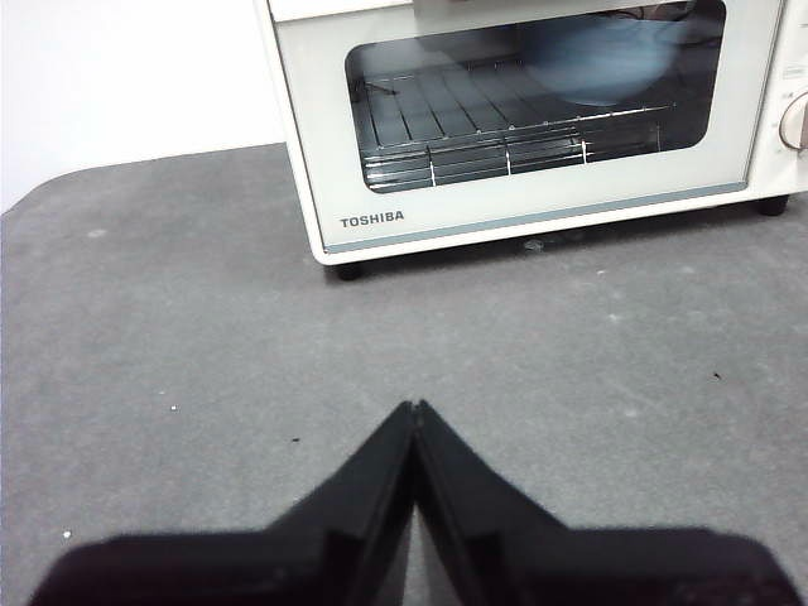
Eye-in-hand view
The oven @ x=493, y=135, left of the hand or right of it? I'm going with right.
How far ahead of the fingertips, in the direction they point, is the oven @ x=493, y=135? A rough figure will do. 27 centimeters along the approach axis.
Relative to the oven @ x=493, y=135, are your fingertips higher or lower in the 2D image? The fingertips are lower in the 2D image.
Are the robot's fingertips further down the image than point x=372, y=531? No.
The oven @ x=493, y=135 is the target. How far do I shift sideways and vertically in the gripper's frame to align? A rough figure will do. The gripper should go 5 centimeters to the right and 4 centimeters up.
